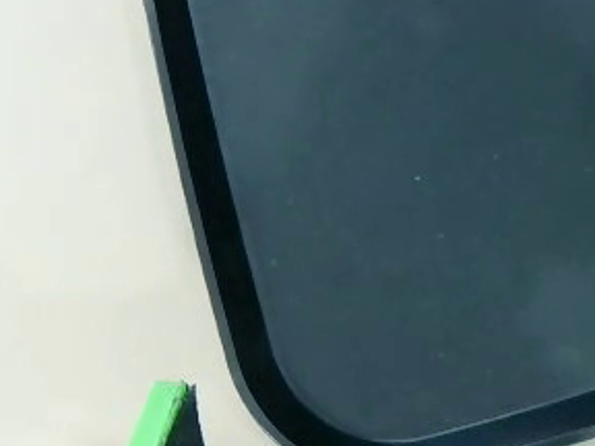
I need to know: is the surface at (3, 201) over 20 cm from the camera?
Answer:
yep
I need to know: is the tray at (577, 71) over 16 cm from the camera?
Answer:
yep
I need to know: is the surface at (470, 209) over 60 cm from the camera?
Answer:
nope
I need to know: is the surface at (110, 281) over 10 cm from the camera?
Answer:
yep
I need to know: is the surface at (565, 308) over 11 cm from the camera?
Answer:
yep
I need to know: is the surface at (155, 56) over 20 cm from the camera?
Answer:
yep
